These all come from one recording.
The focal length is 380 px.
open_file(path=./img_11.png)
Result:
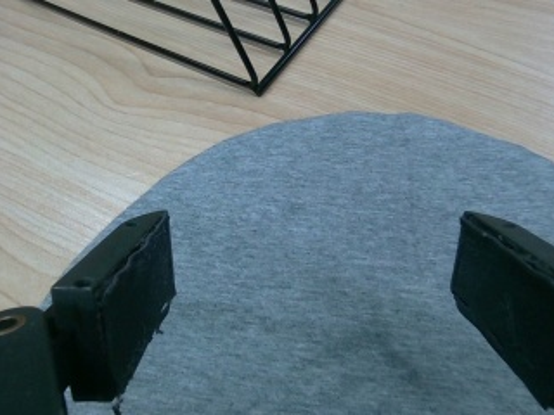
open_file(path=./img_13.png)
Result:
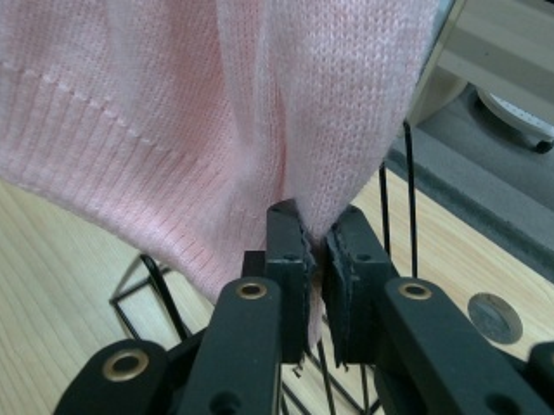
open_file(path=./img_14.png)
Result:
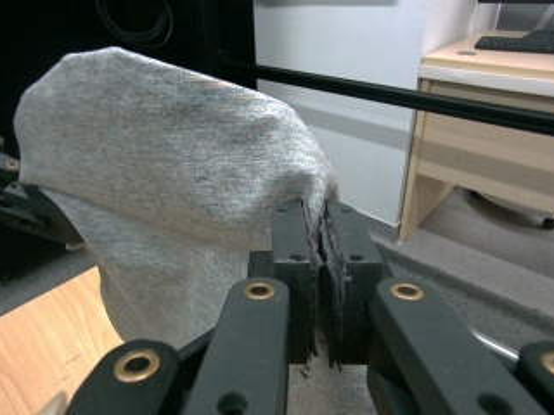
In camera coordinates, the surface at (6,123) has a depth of 1167 millimetres.
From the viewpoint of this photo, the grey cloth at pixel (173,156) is 143 millimetres away.
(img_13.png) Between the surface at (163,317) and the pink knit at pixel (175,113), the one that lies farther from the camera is the surface at (163,317).
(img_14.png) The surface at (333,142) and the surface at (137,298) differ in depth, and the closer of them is the surface at (137,298).
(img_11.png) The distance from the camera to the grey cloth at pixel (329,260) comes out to 141 millimetres.
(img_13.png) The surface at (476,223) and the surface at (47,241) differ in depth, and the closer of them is the surface at (47,241).
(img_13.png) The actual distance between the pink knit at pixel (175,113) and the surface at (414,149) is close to 1461 millimetres.
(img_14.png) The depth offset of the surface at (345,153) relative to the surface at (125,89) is 1405 millimetres.
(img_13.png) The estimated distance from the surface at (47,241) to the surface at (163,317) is 127 millimetres.
